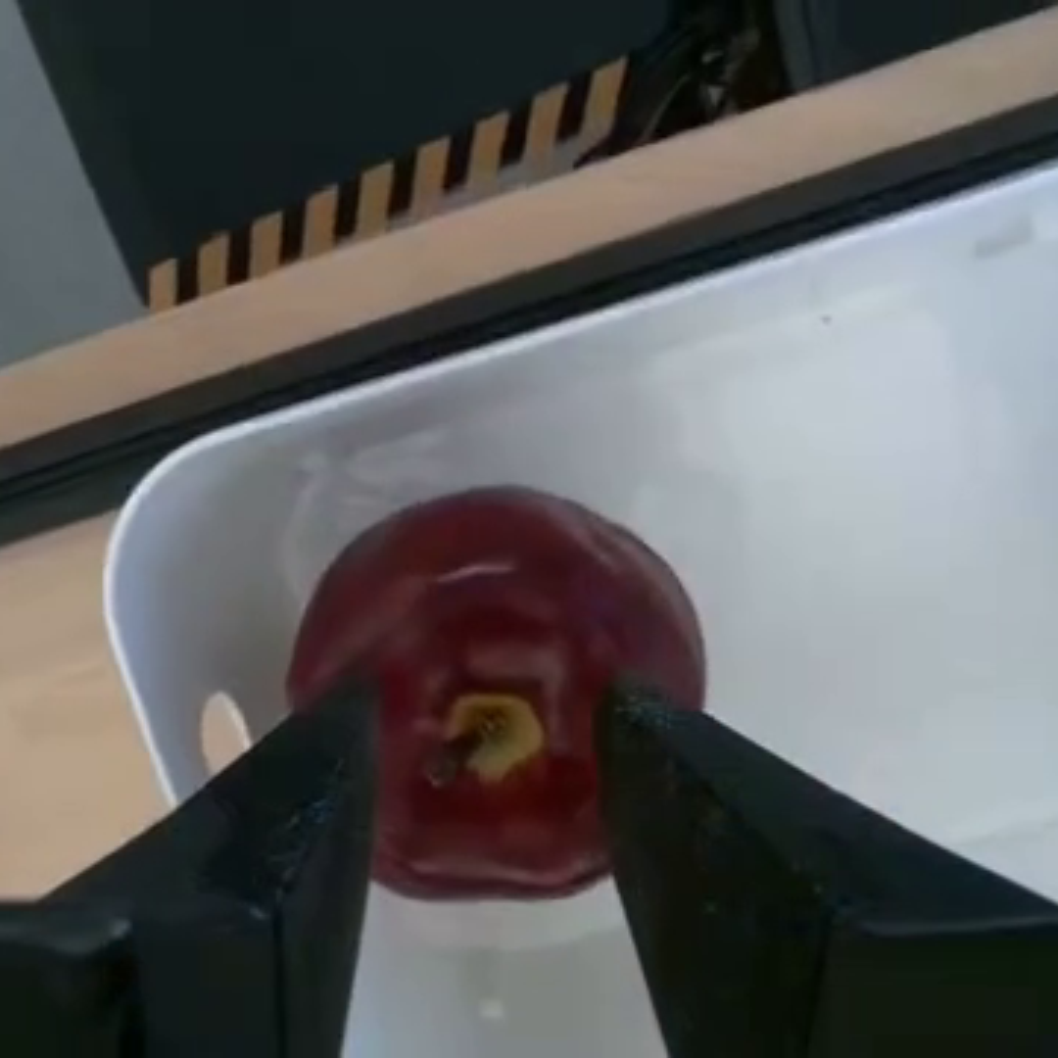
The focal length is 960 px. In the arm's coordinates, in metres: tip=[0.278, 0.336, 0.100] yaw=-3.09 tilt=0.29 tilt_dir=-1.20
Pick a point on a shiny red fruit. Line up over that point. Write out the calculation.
Shiny red fruit: pixel (501, 692)
Where the gripper would land: (482, 663)
Error right in the image ≈ 0.003 m
Error up in the image ≈ -0.003 m
Image right, in the arm's axes = (cos(yaw), sin(yaw)) = (cos(-3.09), sin(-3.09)) = (-0.999, -0.052)
Image up, in the arm's axes = (-sin(yaw), cos(yaw)) = (0.052, -0.999)
Move = error right * image right + error up * image up = 0.003 * (-0.999, -0.052) + (-0.003) * (0.052, -0.999) = (-0.003, 0.003) m
New position = tip + move = (0.278, 0.336) + (-0.003, 0.003) = (0.275, 0.339) m
Distance to move = sqrt((-0.003)^2 + 0.003^2) = 0.004 m
Lined up before the move (within 0.02 m)? 0.004 < 0.02, so yes
